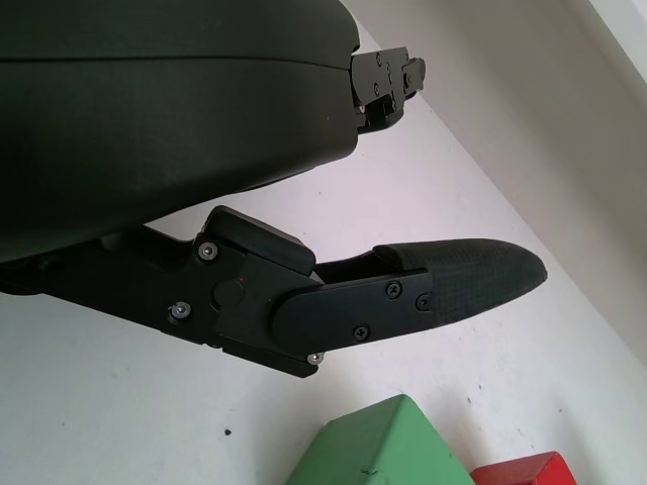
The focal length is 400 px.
> Which of the surface at (x=43, y=325) and the surface at (x=260, y=422) is at the front, depth-wise? Answer in a sentence.
The surface at (x=43, y=325) is in front.
> What is the distance between the camera and the surface at (x=93, y=390)? Answer in a sentence.
It's roughly 117mm from the lens.
> Measure how much further back the surface at (x=321, y=396) is relative to the surface at (x=173, y=427). Tell me briefly.
About 42mm.
